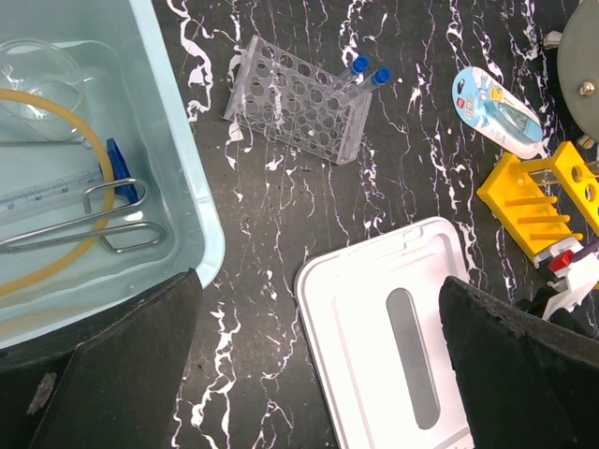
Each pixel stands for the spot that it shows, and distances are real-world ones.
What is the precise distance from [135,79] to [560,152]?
1.445 ft

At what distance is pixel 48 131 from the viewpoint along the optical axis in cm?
33.9

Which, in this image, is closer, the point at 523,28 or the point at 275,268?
the point at 275,268

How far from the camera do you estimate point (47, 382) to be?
69mm

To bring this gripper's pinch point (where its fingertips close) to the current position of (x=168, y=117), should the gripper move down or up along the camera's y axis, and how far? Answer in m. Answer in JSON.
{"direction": "up", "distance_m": 0.082}

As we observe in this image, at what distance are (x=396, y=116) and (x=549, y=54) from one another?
0.30 metres

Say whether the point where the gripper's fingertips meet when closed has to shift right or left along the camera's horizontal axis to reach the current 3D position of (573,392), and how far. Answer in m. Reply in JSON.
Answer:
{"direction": "right", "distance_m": 0.040}

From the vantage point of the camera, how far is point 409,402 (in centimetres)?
45.2

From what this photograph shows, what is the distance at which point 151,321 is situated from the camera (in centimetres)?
10.9

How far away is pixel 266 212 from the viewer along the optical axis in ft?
1.35

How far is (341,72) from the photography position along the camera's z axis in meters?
0.45

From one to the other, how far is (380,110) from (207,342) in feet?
1.02

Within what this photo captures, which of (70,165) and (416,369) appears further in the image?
(416,369)

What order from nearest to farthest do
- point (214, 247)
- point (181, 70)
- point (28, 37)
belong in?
1. point (214, 247)
2. point (28, 37)
3. point (181, 70)

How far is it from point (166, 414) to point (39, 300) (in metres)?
0.28

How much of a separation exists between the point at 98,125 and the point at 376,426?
0.41 m

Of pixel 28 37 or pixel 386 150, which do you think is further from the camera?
pixel 386 150

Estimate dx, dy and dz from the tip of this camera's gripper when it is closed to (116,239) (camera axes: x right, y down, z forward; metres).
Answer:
(-0.163, -0.006, 0.207)

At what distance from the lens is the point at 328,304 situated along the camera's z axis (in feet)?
1.37

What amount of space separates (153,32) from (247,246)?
0.702ft

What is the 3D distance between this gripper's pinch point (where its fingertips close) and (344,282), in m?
0.28

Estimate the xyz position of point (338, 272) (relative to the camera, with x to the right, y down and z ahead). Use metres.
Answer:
(0.041, 0.051, 0.423)

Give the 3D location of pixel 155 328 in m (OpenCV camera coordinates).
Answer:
(-0.039, 0.028, 0.112)

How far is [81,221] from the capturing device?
1.127ft

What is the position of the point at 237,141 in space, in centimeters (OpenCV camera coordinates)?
(-6.0, -8.1, 40.2)

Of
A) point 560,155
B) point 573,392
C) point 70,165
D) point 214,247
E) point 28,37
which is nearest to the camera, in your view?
point 573,392

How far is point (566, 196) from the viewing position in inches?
22.53
